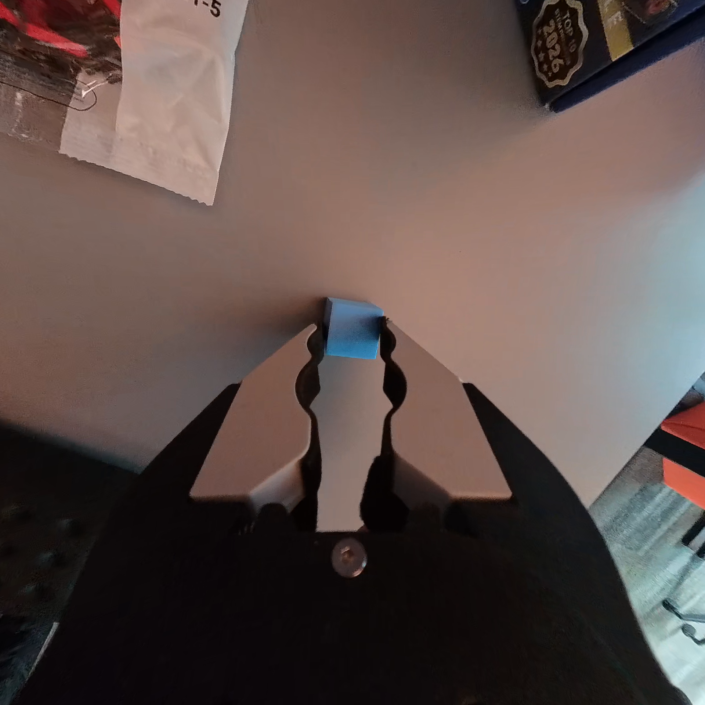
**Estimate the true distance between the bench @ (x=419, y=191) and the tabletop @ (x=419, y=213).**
1.1 cm

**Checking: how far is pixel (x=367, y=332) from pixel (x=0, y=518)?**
19.0 cm

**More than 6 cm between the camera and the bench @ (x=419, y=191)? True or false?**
true

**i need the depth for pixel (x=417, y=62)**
13.4 cm

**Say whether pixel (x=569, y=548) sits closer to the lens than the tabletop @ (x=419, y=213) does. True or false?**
true

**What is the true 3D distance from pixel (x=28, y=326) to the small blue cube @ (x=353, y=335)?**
14.7 cm

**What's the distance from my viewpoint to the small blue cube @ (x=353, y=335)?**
13.9 cm

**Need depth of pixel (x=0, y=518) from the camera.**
13.6 cm

